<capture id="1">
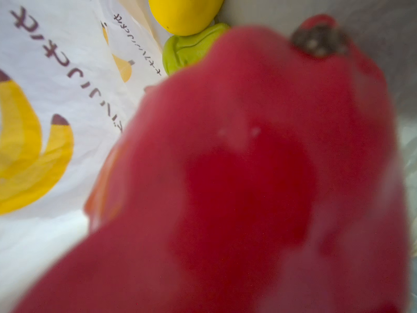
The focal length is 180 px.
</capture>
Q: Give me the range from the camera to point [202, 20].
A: 6.5 inches
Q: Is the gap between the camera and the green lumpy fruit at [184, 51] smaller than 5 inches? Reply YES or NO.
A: NO
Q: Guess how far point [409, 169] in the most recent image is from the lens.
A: 4.1 inches
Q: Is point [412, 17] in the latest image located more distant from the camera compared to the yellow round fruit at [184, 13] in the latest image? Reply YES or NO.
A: NO
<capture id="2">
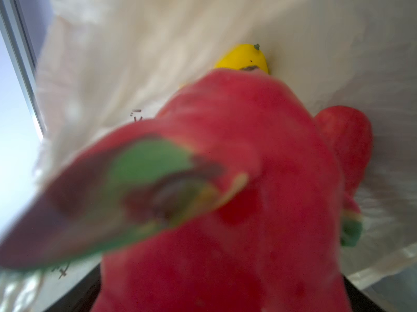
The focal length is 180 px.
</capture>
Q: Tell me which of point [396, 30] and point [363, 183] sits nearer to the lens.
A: point [396, 30]
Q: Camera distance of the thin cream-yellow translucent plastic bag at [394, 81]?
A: 3.6 inches
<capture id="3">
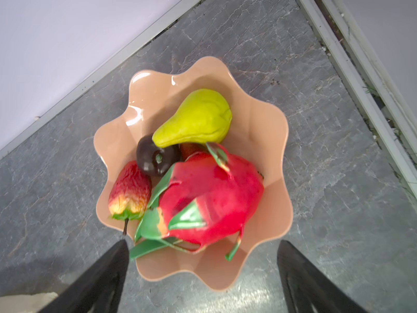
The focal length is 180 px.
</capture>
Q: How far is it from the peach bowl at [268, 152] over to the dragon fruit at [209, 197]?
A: 3.5 inches
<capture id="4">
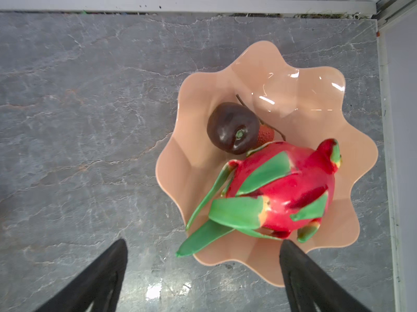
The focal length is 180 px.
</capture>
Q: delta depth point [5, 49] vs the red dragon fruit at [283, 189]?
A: 2.4 inches
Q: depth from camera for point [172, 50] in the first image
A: 7.1 inches
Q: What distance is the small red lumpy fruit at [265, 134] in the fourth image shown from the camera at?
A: 8.9 inches
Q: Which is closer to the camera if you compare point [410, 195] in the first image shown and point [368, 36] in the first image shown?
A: point [368, 36] in the first image shown
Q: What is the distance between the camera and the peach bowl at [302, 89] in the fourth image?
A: 8.8 inches
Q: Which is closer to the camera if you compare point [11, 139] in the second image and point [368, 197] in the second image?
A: point [368, 197] in the second image
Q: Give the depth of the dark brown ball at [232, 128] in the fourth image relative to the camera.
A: 7.6 inches
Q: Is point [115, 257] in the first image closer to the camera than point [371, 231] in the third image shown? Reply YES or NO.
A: YES
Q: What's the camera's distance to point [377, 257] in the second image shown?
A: 4.2 inches
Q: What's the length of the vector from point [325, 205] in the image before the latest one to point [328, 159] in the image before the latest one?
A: 2.1 inches
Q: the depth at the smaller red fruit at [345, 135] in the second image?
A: 4.0 inches
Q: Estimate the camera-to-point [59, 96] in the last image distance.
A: 9.4 inches
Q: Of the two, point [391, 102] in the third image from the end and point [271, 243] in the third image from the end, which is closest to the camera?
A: point [271, 243] in the third image from the end
